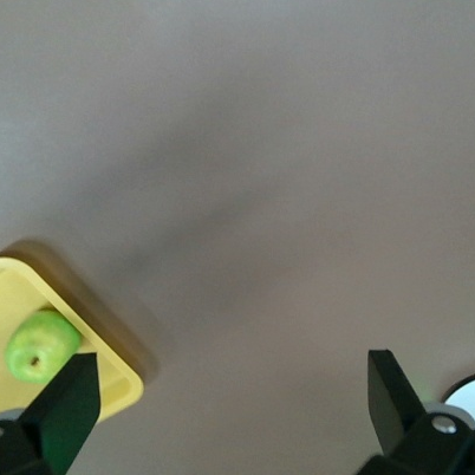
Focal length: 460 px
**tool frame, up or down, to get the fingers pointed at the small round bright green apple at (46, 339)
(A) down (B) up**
(A)

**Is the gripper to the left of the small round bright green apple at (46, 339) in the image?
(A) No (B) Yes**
(A)

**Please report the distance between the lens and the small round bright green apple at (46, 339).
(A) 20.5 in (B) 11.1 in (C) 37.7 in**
(A)

